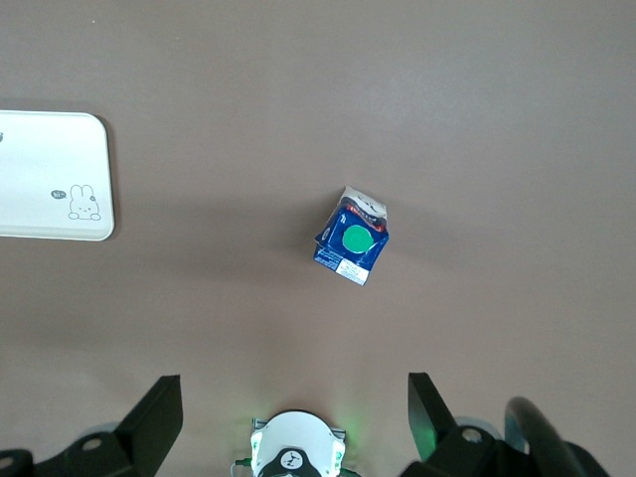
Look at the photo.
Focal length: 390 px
right of the claw: the milk at (351, 247)? Write 1 for yes and 0 for no. -> 1
gripper pushed 200 millimeters where it points... still short of the milk at (351, 247)? Write 1 for yes and 0 for no. -> 1
